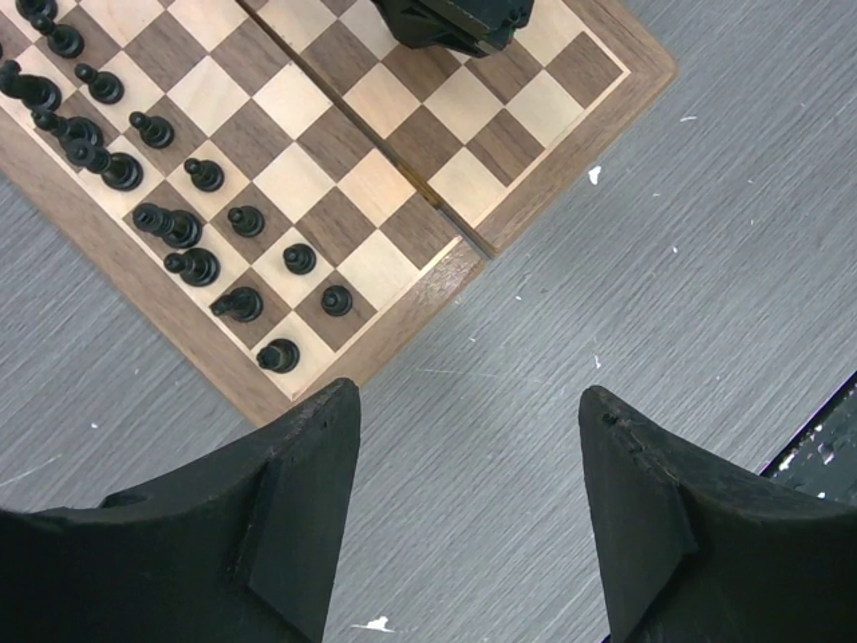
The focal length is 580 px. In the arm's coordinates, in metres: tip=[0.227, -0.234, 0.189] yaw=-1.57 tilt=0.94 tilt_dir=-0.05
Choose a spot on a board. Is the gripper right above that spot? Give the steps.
Board: at (202, 67)
Spot straight below the gripper: (451, 376)
Gap right in the image ≈ -0.127 m
Gap up in the image ≈ 0.157 m
Image right, in the arm's axes = (cos(yaw), sin(yaw)) = (cos(-1.57), sin(-1.57)) = (0.001, -1.000)
Image up, in the arm's axes = (-sin(yaw), cos(yaw)) = (1.000, 0.001)
Move = gap right · image right + gap up · image up = -0.127 · (0.001, -1.000) + 0.157 · (1.000, 0.001) = (0.157, 0.127) m
New position = tip + move = (0.227, -0.234) + (0.157, 0.127) = (0.384, -0.107) m
Length of the move = √(0.157² + 0.127²) = 0.202 m
Lined up (within 0.02 m)? 0.202 ≥ 0.02, so no
